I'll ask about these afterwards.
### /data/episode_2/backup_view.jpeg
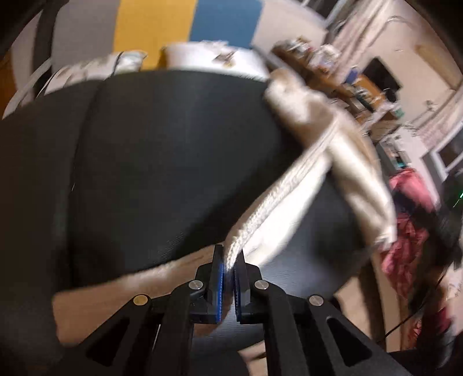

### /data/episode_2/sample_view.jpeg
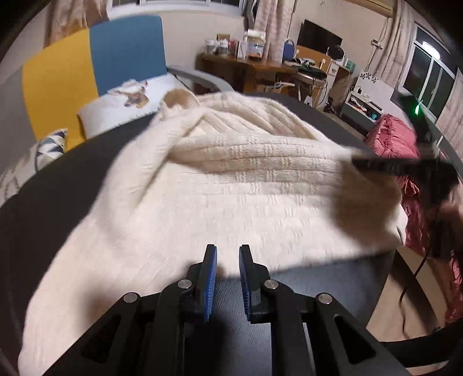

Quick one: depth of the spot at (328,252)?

It's about 15.8 centimeters away.

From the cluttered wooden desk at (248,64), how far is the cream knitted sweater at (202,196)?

I'd say 92.8 centimeters.

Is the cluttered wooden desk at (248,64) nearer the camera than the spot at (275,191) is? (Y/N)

N

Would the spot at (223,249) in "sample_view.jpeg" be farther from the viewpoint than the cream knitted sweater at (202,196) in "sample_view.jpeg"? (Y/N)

N

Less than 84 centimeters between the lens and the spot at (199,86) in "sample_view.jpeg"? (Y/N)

Y

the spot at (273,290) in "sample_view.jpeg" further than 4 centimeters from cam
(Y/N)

Y

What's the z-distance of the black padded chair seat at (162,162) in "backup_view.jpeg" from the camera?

It's roughly 20.6 centimeters from the lens.

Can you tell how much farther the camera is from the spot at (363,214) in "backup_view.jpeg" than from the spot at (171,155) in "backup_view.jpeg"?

by 5.1 centimeters

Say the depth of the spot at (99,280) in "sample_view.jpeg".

Roughly 11.8 centimeters.

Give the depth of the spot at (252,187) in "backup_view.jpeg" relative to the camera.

Somewhere near 23.1 centimeters.

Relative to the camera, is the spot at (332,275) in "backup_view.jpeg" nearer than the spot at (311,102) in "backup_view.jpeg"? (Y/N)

Y

